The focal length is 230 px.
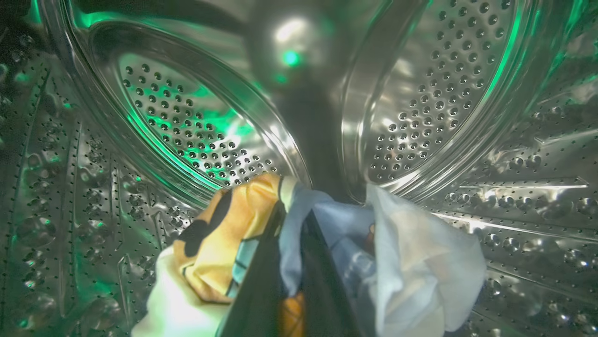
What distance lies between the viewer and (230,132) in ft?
1.077

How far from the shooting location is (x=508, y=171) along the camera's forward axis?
24.8 centimetres

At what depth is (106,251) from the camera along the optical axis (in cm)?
23.9

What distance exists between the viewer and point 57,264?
0.648 ft

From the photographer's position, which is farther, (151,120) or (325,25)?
(151,120)

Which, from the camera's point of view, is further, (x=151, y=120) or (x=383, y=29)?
(x=151, y=120)

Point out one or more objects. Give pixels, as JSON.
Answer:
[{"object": "clothes", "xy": [219, 234]}]

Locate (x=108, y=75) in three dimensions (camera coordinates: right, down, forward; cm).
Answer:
(-23.9, -10.9, 28.5)

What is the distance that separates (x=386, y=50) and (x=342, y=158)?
14.0 cm

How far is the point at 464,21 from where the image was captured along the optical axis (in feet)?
0.774

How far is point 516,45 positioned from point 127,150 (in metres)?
0.497

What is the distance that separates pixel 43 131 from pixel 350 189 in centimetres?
37.1

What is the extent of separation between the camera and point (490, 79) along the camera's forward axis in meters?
0.264

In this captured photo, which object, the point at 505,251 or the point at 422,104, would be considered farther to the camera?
the point at 422,104

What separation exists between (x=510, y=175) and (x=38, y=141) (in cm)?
49.9

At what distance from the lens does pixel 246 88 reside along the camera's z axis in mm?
275

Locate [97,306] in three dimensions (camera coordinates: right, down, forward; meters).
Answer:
(-0.188, 0.139, 0.206)

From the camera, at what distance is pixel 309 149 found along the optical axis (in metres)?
0.308
